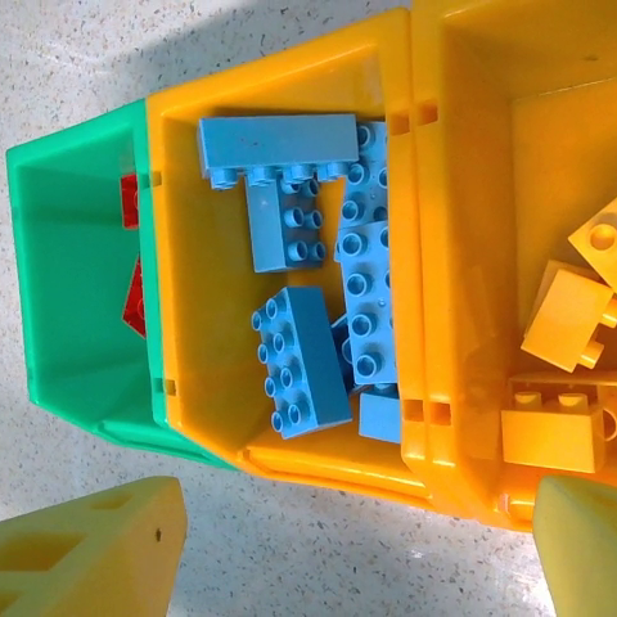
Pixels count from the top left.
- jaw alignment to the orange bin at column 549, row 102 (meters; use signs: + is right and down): (0.077, -0.060)
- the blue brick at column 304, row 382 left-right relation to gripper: left
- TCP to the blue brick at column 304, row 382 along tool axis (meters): 0.112
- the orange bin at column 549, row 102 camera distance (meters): 0.199
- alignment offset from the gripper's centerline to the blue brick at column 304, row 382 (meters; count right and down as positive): (-0.022, 0.050)
